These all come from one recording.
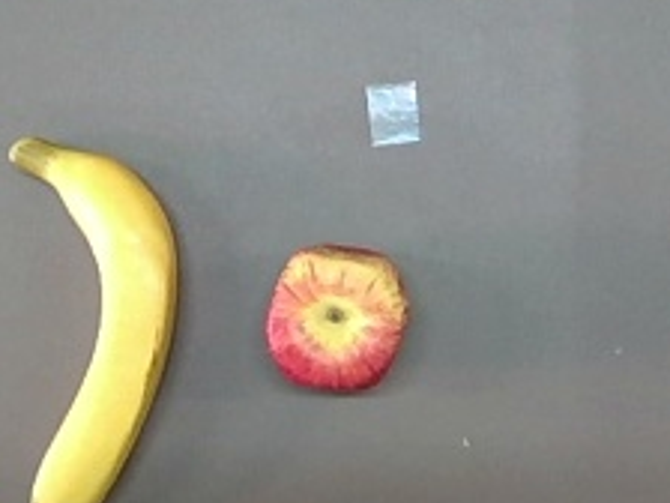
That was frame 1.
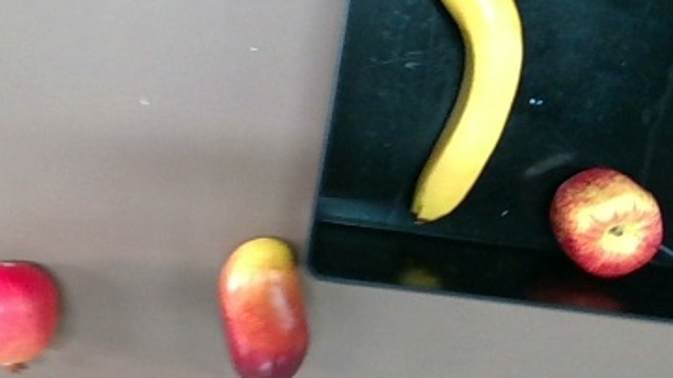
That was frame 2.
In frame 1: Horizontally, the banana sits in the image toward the left.
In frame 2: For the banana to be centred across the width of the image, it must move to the left.
